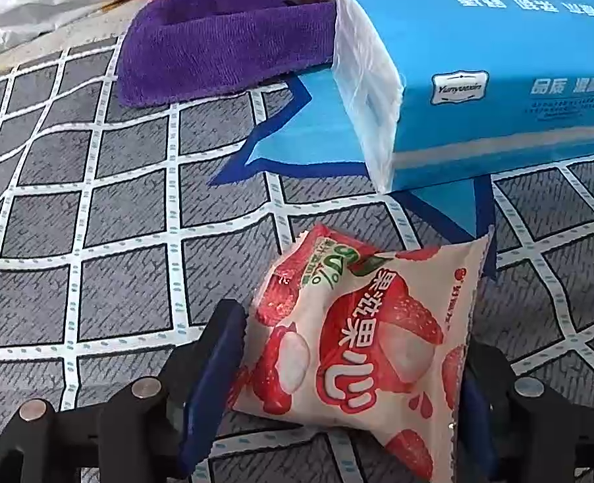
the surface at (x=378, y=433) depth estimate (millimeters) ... 90
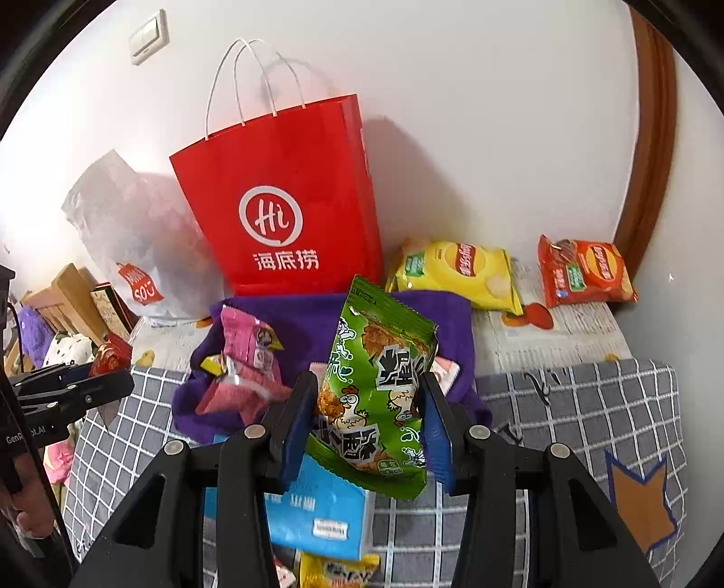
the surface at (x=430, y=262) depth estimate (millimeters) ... 376
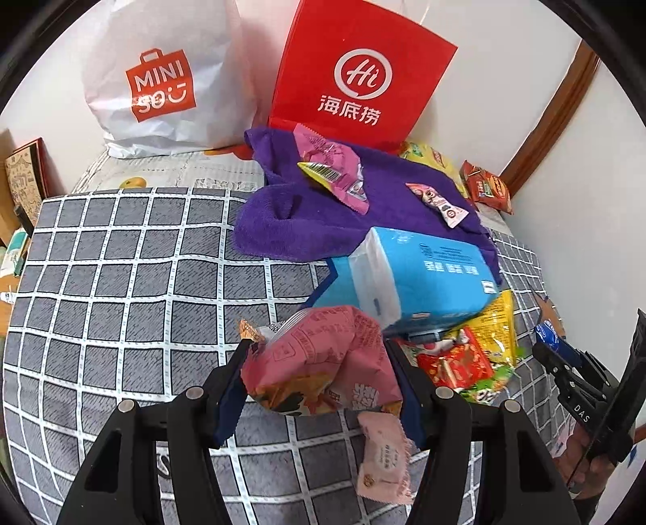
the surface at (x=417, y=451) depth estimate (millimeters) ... 159
